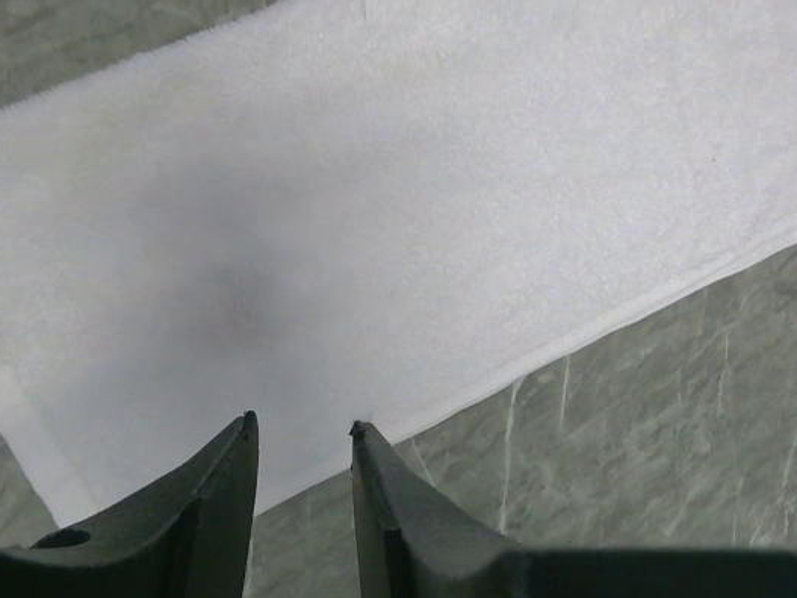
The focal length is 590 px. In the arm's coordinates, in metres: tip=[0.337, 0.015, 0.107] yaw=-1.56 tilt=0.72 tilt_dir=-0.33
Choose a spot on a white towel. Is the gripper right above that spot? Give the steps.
White towel: pixel (321, 214)
Going straight down, the gripper lands at: (247, 358)
Error right in the image: about 0.030 m
Error up in the image: about 0.057 m
Image right, in the arm's axes = (cos(yaw), sin(yaw)) = (cos(-1.56), sin(-1.56)) = (0.011, -1.000)
Image up, in the arm's axes = (-sin(yaw), cos(yaw)) = (1.000, 0.011)
Move = error right * image right + error up * image up = 0.030 * (0.011, -1.000) + 0.057 * (1.000, 0.011) = (0.057, -0.029) m
New position = tip + move = (0.337, 0.015) + (0.057, -0.029) = (0.394, -0.014) m
Length of the move = sqrt(0.057^2 + (-0.029)^2) = 0.064 m
Lined up (within 0.02 m)? 0.064 >= 0.02, so no
